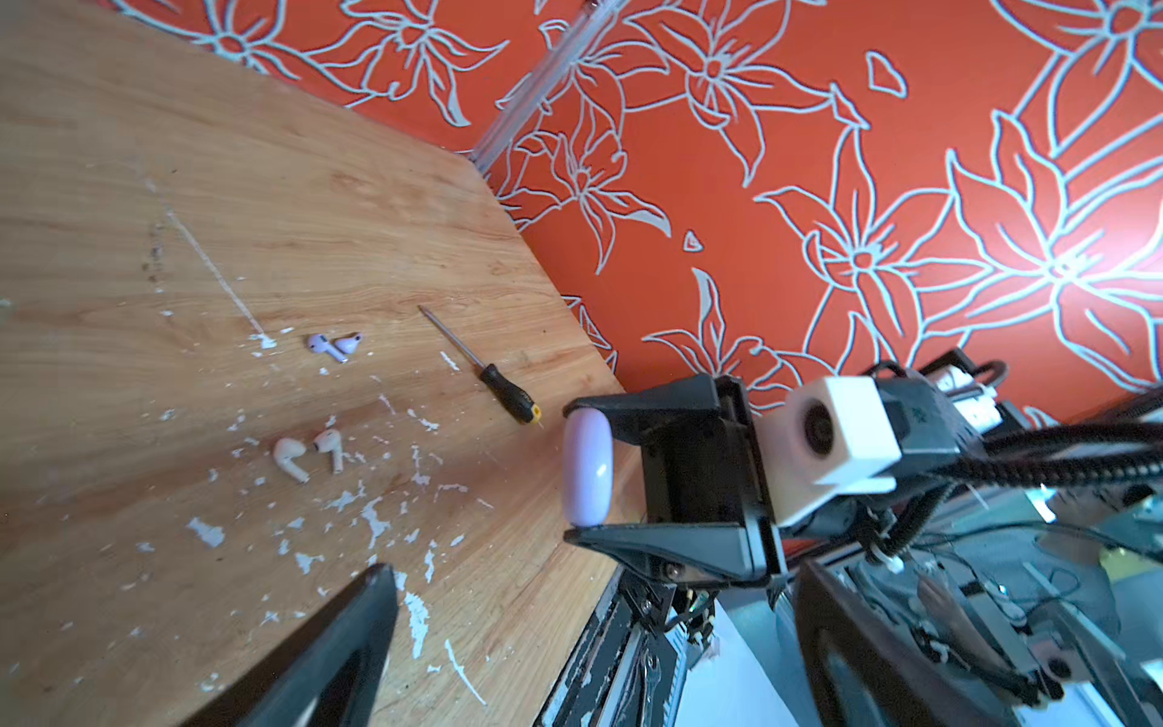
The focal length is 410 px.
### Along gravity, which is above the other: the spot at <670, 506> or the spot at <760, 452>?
the spot at <760, 452>

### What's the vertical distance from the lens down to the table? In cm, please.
30.9cm

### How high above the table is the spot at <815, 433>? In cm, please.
29.1cm

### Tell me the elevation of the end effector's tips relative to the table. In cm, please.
24.2cm

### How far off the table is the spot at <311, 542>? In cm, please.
0.0cm

